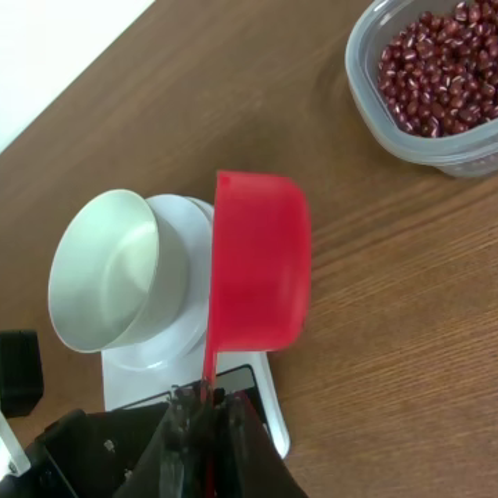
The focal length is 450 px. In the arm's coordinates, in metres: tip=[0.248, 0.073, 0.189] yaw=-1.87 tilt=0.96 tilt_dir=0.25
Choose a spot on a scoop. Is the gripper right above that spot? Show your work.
Scoop: pixel (260, 257)
Going straight down, the gripper lands at: (438, 412)
Gap right in the image: about 0.012 m, ignoring height (the point only appears left of the landing spot because of the viewpoint)
Gap up in the image: about 0.032 m
Image right, in the arm's axes = (cos(yaw), sin(yaw)) = (cos(-1.87), sin(-1.87)) = (-0.295, -0.956)
Image up, in the arm's axes = (-sin(yaw), cos(yaw)) = (0.956, -0.295)
Move = gap right * image right + gap up * image up = 0.012 * (-0.295, -0.956) + 0.032 * (0.956, -0.295) = (0.027, -0.021) m
Target = tip + move = (0.248, 0.073) + (0.027, -0.021) = (0.275, 0.052) m
Length of the move = sqrt(0.027^2 + (-0.021)^2) = 0.034 m
Lined up (within 0.02 m)? 0.034 >= 0.02, so no
